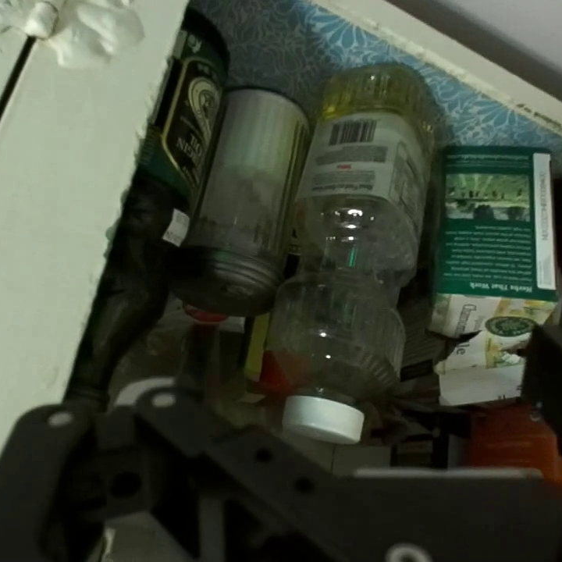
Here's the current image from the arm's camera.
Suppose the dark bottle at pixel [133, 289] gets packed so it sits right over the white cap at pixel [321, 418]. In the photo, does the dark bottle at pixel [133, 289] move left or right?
right
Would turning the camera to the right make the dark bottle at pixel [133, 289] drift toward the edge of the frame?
yes
